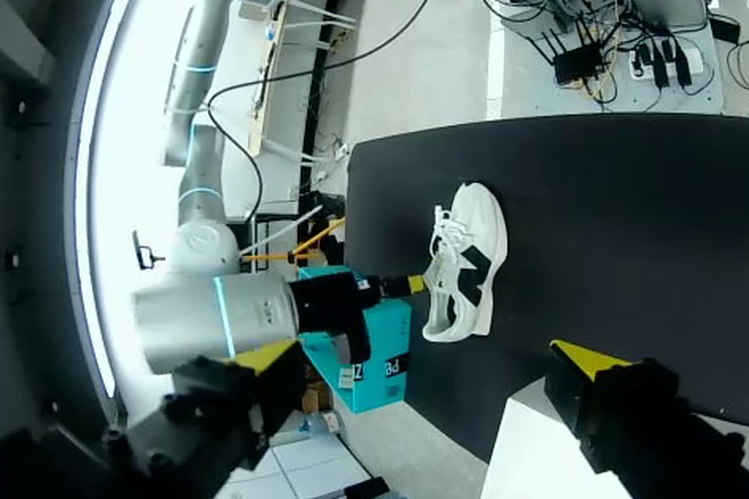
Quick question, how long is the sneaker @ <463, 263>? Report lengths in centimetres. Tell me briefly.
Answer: The object referred to as the sneaker @ <463, 263> is roughly 28.3 cm long.
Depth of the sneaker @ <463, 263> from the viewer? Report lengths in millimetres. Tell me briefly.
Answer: The sneaker @ <463, 263> appears at a camera distance of 548 mm.
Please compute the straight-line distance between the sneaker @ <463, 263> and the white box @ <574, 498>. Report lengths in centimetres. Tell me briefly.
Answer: The white box @ <574, 498> lies at a distance from the sneaker @ <463, 263> of about 40.8 cm.
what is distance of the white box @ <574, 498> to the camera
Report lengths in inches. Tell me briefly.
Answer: The white box @ <574, 498> is at a depth of 11.4 in.
